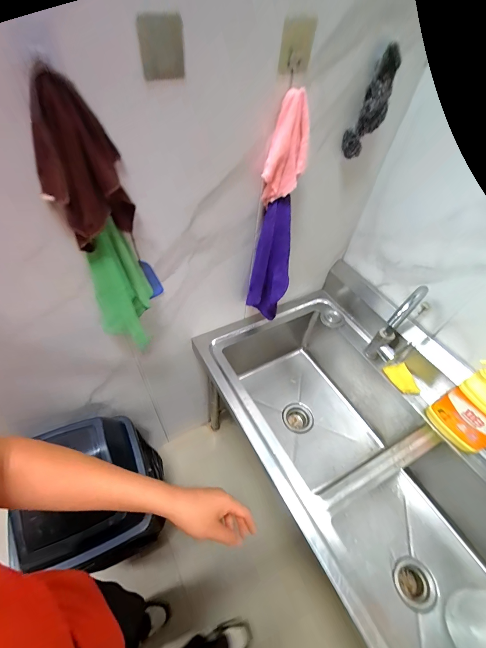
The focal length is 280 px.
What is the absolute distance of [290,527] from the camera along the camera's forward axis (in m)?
1.18

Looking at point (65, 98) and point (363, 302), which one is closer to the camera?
point (65, 98)

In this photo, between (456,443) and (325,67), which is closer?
(325,67)

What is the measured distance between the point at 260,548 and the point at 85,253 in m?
1.32

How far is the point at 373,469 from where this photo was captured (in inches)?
28.38

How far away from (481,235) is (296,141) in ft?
1.63

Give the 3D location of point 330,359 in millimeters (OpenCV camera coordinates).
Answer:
(335, 148, 1114)

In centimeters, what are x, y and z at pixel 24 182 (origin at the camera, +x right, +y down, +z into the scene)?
(-31.8, -20.1, 41.6)

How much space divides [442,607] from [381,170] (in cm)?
119.9

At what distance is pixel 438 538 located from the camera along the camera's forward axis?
834mm

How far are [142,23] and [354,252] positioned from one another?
0.82m

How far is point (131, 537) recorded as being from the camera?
2.444ft

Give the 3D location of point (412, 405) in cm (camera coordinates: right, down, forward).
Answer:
(50.2, 25.0, 85.7)

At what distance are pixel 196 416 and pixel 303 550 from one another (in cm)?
73.6

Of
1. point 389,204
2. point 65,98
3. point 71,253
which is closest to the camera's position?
point 65,98

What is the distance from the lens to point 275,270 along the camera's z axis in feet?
2.62

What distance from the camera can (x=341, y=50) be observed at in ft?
1.98

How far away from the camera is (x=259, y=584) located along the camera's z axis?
1054mm

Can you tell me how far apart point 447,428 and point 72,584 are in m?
0.91

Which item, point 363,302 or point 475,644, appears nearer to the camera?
point 475,644

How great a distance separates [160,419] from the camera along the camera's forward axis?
4.095 feet

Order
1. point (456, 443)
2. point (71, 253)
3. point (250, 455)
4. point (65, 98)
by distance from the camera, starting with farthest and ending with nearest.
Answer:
point (250, 455) > point (456, 443) > point (71, 253) > point (65, 98)

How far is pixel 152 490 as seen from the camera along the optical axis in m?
0.39
